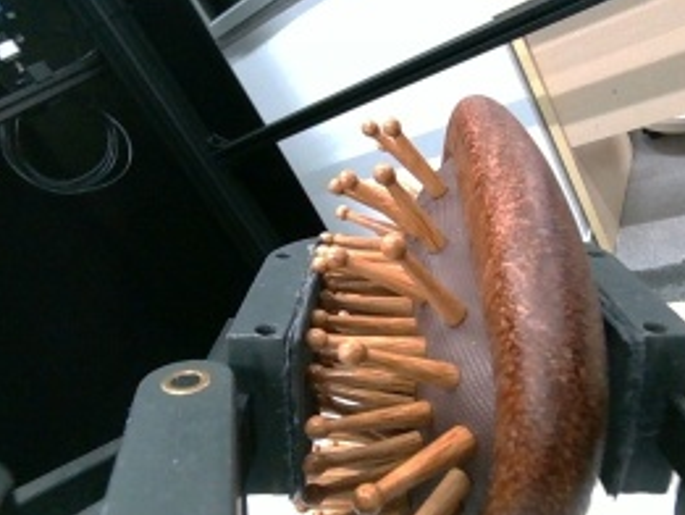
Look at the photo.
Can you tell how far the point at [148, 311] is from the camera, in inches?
Estimated at 55.8 inches.
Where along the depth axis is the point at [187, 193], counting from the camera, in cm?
It's about 147.1 centimeters away.
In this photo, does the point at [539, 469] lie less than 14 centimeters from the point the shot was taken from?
Yes.
